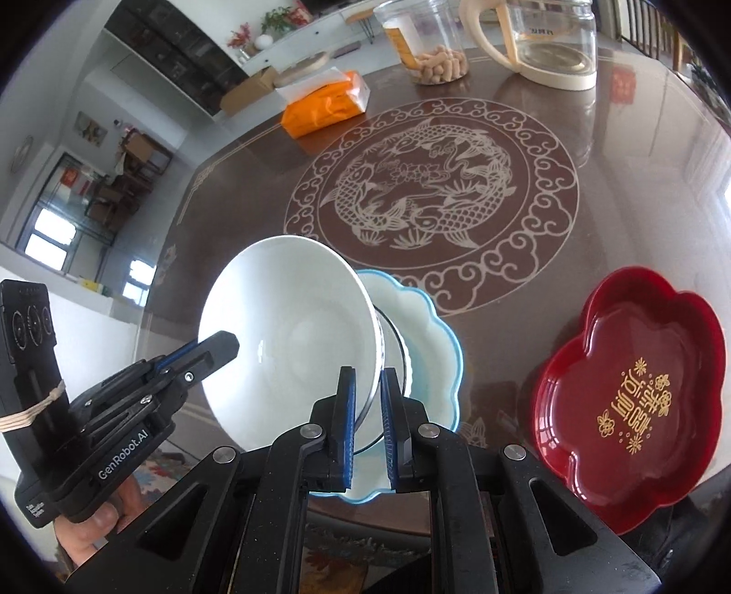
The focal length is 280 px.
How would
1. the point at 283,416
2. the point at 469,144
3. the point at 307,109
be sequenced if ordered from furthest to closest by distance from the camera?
the point at 307,109 → the point at 469,144 → the point at 283,416

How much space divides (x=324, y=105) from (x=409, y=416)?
1.530ft

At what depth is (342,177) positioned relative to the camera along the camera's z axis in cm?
34.8

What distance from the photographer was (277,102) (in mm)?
1848

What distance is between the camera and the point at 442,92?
32.8 centimetres

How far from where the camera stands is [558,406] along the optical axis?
15.0 centimetres

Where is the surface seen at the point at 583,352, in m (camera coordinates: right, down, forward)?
(0.149, 0.034, 0.145)

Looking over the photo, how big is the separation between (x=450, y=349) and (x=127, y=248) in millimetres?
4393

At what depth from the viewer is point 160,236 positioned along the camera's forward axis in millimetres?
2400

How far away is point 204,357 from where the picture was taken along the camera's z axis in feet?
0.457

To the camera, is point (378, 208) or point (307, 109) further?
point (307, 109)

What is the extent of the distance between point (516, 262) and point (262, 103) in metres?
2.739

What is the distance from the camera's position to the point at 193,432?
1.076 ft

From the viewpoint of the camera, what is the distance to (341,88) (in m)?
0.354

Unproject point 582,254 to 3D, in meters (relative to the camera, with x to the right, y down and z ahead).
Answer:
(0.194, -0.042, 0.189)

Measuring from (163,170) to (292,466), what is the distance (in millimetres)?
4760

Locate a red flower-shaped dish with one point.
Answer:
[640,393]

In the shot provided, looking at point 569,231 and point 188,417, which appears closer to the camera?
point 569,231
